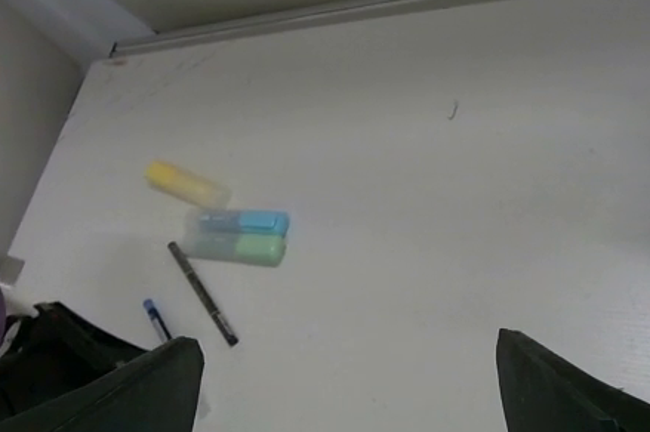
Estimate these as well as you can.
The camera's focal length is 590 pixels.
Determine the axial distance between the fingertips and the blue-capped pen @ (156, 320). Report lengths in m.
0.239 meters.
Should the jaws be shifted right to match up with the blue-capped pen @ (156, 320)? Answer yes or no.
No.
